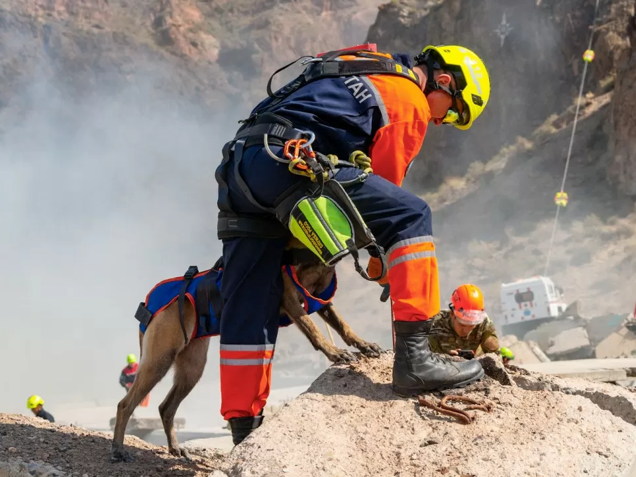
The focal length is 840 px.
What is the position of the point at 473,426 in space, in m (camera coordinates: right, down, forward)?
(0.62, 0.75, 3.31)

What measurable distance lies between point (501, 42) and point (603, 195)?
11051 mm

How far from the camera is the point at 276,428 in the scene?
3.28m

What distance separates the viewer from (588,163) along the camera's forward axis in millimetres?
32110

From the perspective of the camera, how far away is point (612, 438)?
324 centimetres

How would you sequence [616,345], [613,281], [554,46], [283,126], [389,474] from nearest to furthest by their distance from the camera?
[389,474] → [283,126] → [616,345] → [613,281] → [554,46]

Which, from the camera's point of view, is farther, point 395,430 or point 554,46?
point 554,46

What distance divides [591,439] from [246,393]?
149cm

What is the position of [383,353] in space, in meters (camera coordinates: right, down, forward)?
(0.32, 0.57, 4.16)

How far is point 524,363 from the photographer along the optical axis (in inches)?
570

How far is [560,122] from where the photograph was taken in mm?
34810

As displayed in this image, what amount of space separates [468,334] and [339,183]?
4011 millimetres

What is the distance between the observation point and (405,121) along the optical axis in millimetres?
3693

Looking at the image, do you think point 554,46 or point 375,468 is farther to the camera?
point 554,46

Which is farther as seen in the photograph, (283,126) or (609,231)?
(609,231)

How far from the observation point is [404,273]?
11.2ft

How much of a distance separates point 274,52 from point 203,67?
6.70 meters

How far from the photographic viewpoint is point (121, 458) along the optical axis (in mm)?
4454

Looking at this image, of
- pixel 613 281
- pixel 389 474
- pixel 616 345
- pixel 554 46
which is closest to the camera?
pixel 389 474

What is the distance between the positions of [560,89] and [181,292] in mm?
33777

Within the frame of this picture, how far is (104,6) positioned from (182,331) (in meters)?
76.4

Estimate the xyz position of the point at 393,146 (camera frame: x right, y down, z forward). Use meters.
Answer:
(0.33, -0.41, 3.70)

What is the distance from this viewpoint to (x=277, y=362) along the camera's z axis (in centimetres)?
3377
